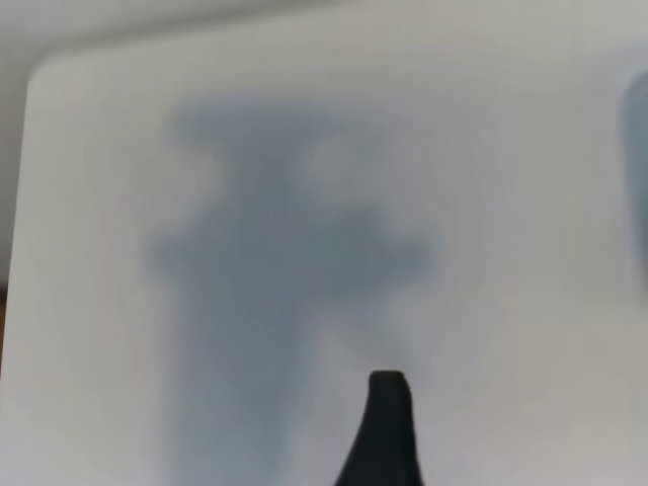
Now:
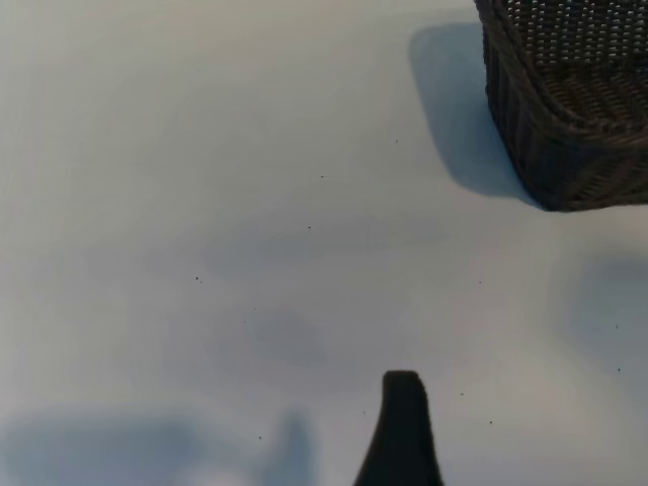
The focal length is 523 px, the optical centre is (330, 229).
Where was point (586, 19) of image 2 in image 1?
out of view
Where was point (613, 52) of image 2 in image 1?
out of view
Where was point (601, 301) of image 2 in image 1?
out of view
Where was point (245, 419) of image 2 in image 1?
out of view
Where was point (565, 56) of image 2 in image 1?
out of view
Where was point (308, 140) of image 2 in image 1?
[463, 288]
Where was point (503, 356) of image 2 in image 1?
out of view
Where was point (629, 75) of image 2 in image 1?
out of view
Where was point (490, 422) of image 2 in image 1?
out of view
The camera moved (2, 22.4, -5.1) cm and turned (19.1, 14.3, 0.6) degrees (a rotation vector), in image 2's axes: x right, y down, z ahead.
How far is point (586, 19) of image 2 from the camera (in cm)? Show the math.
Match in image 1: out of view, so can't triangulate
Depth ~ 40.8 cm
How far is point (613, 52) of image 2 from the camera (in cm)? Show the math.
Match in image 1: out of view, so can't triangulate
Depth ~ 41.3 cm
